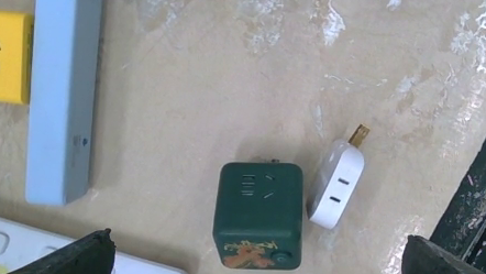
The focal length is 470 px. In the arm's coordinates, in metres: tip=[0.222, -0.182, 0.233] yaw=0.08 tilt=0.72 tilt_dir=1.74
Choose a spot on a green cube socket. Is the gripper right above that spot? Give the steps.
Green cube socket: at (257, 209)
Where the gripper would land: (288, 169)
Gap right in the image ≈ -0.019 m
Gap up in the image ≈ -0.024 m
Image right, in the arm's axes = (cos(yaw), sin(yaw)) = (cos(0.08), sin(0.08)) = (0.997, 0.080)
Image up, in the arm's axes = (-sin(yaw), cos(yaw)) = (-0.080, 0.997)
Move = gap right × image right + gap up × image up = -0.019 × (0.997, 0.080) + (-0.024) × (-0.080, 0.997) = (-0.017, -0.025) m
New position = tip + move = (0.222, -0.182) + (-0.017, -0.025) = (0.205, -0.207) m
Length of the move = √((-0.017)² + (-0.025)²) = 0.030 m
Lined up (within 0.02 m)? 0.030 ≥ 0.02, so no
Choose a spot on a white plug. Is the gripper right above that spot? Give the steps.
White plug: at (342, 165)
Where the gripper would land: (288, 169)
Gap right in the image ≈ 0.035 m
Gap up in the image ≈ 0.005 m
Image right, in the arm's axes = (cos(yaw), sin(yaw)) = (cos(0.08), sin(0.08)) = (0.997, 0.080)
Image up, in the arm's axes = (-sin(yaw), cos(yaw)) = (-0.080, 0.997)
Move = gap right × image right + gap up × image up = 0.035 × (0.997, 0.080) + 0.005 × (-0.080, 0.997) = (0.034, 0.008) m
New position = tip + move = (0.222, -0.182) + (0.034, 0.008) = (0.256, -0.174) m
Length of the move = √(0.034² + 0.008²) = 0.035 m
Lined up (within 0.02 m)? 0.035 ≥ 0.02, so no
